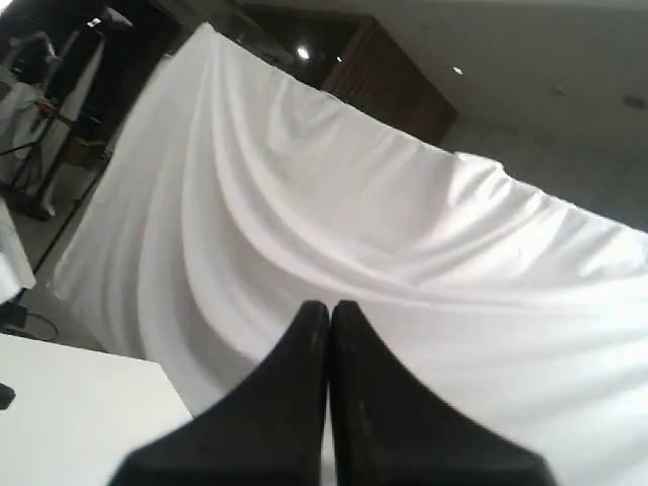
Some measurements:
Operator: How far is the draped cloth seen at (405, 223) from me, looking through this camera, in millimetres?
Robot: 1564 millimetres.
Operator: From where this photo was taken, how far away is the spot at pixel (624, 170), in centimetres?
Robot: 399 centimetres.
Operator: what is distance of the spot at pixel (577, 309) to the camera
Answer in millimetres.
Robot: 1227 millimetres.
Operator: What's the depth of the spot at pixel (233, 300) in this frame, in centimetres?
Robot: 172 centimetres.
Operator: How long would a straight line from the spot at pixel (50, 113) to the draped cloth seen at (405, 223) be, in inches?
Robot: 149 inches.
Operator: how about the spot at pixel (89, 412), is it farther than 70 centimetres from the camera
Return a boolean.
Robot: True
